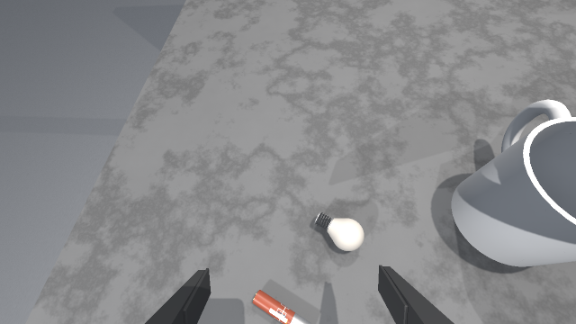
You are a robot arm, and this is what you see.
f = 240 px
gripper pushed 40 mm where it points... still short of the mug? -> No
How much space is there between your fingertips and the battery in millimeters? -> 72
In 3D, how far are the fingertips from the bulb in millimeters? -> 72
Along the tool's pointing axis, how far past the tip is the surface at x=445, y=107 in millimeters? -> 151
